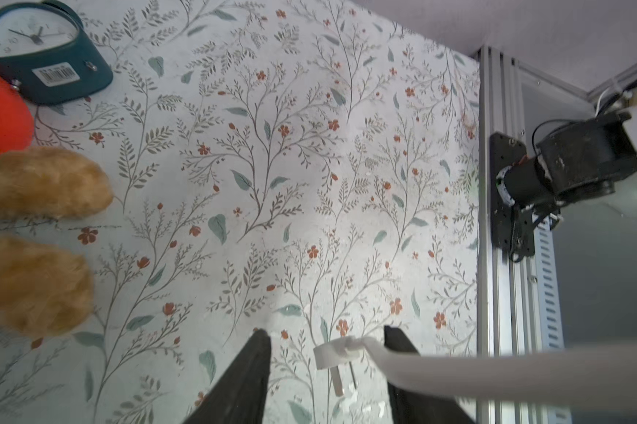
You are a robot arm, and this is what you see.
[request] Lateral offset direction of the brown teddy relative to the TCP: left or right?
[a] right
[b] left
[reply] [b] left
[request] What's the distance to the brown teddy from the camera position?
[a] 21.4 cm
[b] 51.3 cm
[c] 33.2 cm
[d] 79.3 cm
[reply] [a] 21.4 cm
